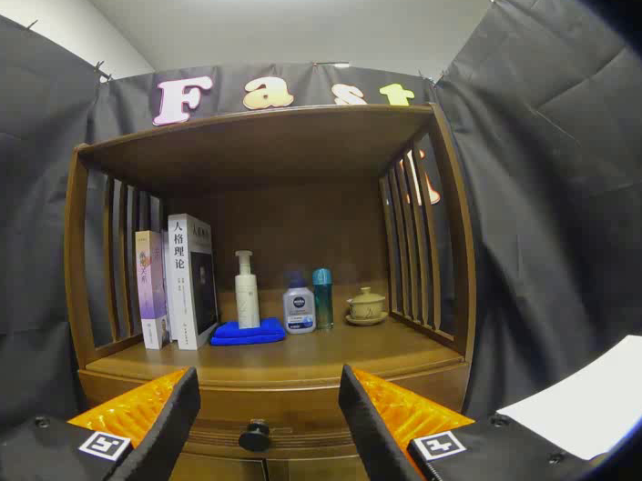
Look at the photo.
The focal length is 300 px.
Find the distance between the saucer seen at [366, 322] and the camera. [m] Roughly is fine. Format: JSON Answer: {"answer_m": 0.58}
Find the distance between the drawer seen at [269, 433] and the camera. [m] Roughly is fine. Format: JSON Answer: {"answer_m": 0.30}
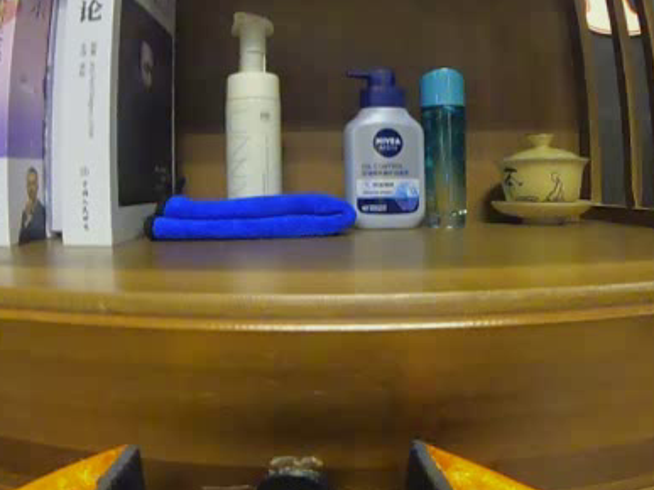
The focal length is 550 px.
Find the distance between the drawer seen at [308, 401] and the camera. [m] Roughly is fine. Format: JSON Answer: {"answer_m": 0.17}
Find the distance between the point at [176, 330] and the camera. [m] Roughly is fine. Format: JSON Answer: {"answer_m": 0.17}
